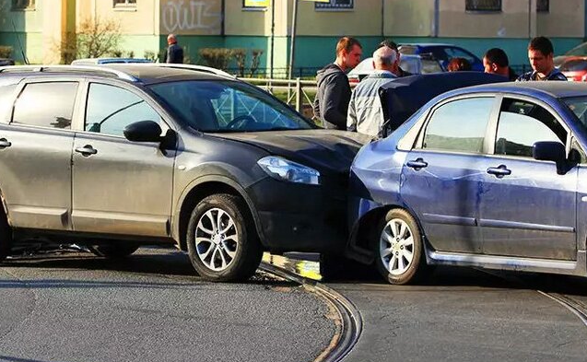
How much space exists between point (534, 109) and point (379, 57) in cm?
439

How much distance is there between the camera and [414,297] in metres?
12.9

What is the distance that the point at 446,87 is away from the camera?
1667 centimetres

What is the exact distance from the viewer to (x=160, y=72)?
49.0 ft

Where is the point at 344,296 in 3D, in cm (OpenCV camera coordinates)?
(38, 87, 1303)

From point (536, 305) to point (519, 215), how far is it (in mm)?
706

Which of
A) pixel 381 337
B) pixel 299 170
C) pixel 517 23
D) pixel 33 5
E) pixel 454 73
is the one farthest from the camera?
pixel 33 5

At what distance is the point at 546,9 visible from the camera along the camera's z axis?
178ft

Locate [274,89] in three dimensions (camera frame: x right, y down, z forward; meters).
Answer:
(-0.36, -1.70, 32.02)

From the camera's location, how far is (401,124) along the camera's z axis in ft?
48.5

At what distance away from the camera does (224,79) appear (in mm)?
15046

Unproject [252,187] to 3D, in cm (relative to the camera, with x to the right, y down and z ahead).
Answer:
(-32, 5, 1341)

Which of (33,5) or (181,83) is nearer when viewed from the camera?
(181,83)

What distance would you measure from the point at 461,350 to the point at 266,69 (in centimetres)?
4134

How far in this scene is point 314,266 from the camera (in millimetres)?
15193

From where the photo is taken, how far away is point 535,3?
2106 inches

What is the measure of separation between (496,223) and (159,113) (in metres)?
3.04

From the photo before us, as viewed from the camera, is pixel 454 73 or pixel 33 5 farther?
pixel 33 5

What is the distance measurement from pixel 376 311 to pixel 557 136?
1936mm

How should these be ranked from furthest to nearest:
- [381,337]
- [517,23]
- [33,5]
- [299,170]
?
1. [33,5]
2. [517,23]
3. [299,170]
4. [381,337]

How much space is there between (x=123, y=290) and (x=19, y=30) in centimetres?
5018

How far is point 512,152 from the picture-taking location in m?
13.0

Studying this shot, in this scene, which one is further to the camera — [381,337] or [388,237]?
[388,237]
